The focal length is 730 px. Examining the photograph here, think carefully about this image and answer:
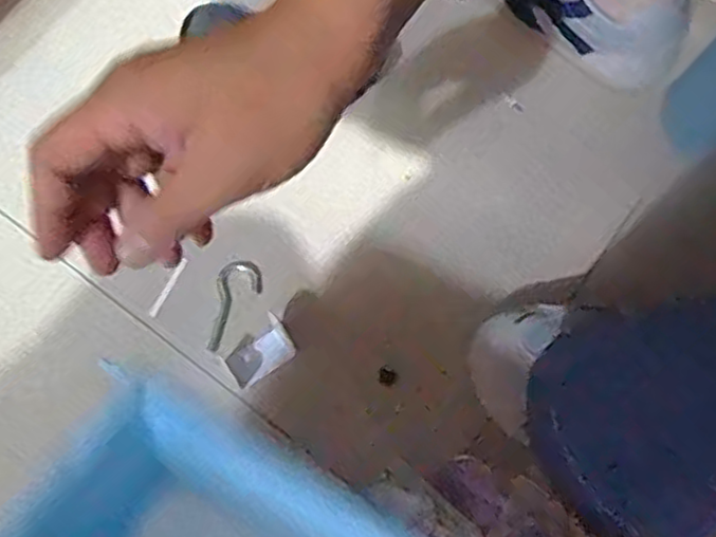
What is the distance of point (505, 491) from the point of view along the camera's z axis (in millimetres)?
463

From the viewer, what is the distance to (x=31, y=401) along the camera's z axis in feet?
1.636

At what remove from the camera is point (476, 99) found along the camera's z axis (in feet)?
1.888

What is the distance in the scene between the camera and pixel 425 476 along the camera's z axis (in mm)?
471

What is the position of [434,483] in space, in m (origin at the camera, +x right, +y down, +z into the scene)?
(0.049, 0.138, 0.469)

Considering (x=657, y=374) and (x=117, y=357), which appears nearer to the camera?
(x=657, y=374)

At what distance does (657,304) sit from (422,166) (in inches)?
8.68

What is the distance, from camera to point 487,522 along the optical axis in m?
0.455

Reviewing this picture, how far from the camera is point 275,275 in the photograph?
0.529 meters

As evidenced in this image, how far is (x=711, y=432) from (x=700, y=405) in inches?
0.65

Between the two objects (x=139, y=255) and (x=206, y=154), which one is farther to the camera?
(x=139, y=255)

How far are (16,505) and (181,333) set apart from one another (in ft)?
0.472

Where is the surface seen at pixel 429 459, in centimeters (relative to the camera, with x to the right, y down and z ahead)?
(4.7, 12.5, 47.9)

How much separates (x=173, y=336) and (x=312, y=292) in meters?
0.101

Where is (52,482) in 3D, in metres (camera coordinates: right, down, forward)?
(-0.192, 0.135, 0.471)

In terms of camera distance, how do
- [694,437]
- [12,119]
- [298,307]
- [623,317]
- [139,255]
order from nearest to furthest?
[139,255] → [694,437] → [623,317] → [298,307] → [12,119]

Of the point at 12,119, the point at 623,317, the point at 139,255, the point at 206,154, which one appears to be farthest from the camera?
the point at 12,119

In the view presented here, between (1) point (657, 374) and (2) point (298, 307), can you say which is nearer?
(1) point (657, 374)

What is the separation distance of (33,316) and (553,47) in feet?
1.445

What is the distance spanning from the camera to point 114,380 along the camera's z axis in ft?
1.639

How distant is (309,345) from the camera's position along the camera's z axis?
0.522m

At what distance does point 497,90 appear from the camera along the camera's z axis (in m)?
0.577

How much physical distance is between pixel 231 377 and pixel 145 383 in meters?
0.056
